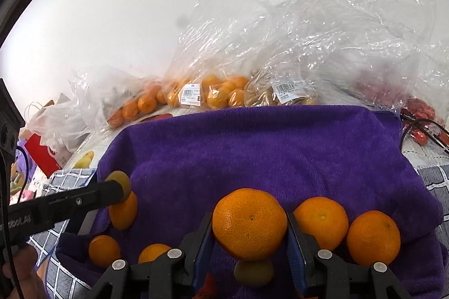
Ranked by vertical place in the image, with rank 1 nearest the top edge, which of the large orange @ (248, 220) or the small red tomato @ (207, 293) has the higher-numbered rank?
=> the small red tomato
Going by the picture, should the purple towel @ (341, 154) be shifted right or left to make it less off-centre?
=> left
